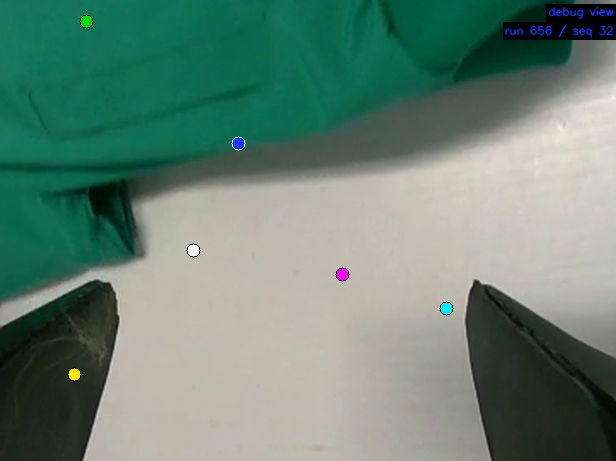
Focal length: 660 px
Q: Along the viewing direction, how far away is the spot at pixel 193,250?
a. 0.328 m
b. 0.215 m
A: a
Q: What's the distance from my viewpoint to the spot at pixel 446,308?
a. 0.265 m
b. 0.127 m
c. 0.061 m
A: a
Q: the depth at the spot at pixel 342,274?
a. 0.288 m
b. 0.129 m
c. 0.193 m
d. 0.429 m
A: a
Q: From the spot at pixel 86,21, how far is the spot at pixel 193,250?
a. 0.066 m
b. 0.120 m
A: b
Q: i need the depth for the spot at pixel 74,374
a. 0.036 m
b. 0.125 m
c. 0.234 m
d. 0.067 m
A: b
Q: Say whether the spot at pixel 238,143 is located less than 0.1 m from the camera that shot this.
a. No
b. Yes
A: a
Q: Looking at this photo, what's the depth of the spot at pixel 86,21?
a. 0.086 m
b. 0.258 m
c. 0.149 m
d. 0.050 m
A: b
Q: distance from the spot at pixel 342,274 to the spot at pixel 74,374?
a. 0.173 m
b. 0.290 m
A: a
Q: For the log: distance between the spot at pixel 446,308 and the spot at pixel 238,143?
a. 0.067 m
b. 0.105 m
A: b
